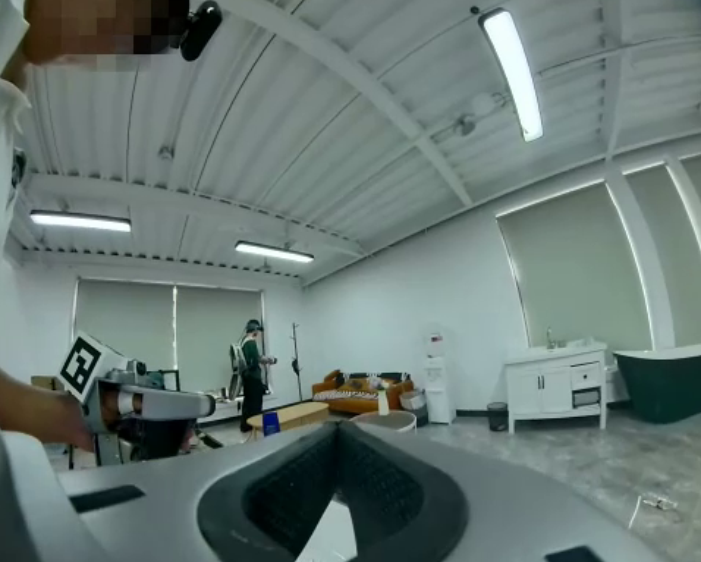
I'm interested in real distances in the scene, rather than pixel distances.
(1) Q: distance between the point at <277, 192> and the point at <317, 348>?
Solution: Approximately 11 feet.
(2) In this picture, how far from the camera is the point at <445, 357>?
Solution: Approximately 9 feet.
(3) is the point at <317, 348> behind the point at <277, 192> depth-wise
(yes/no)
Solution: Yes.
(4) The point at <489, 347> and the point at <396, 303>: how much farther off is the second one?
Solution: Approximately 3 feet.
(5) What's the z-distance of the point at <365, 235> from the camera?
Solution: Approximately 12 feet.
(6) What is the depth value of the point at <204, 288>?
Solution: Approximately 13 feet.
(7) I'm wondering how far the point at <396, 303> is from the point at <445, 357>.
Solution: Approximately 4 feet.
